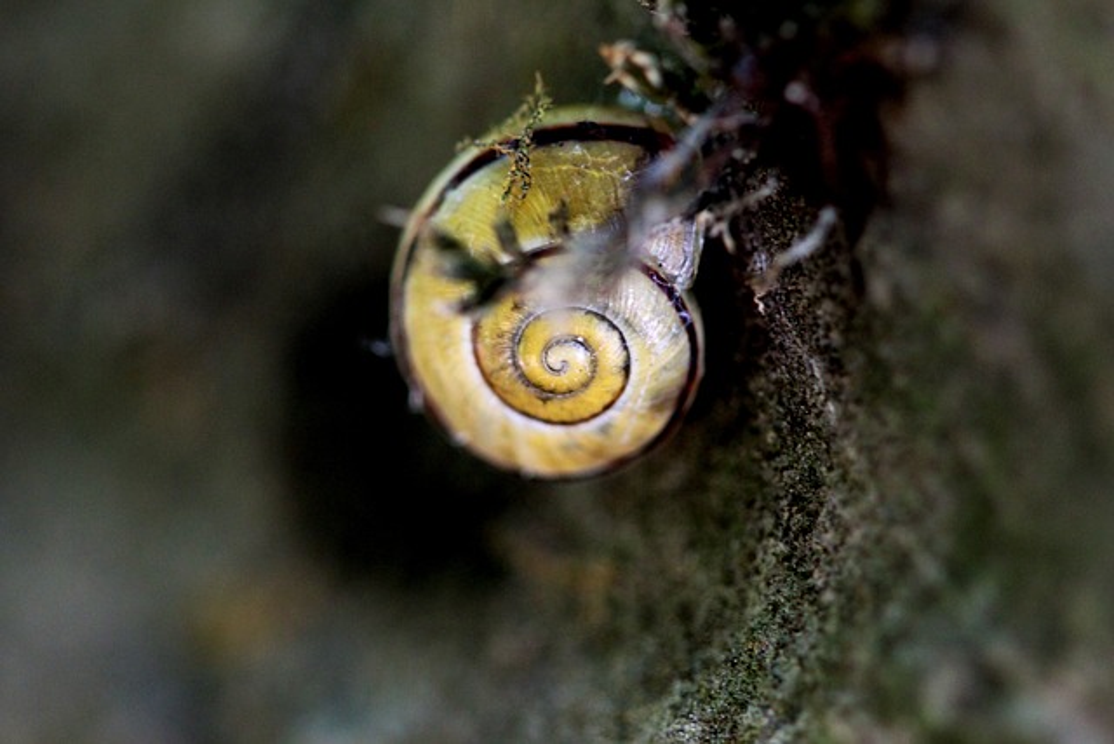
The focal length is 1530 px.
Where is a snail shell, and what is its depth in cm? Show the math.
Pixel: (549, 302)
Opposite edges: (545, 117), (552, 476)
Size in the image = √((552 - 545)² + (476 - 117)²) = 359 px
Real size ≈ 2.0 cm
Depth = focal length × real size / size in the image = 1530 × 2.0 / 359 = 8.5 cm
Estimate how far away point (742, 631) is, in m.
0.085
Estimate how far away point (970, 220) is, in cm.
7.0
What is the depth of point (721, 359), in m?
0.089
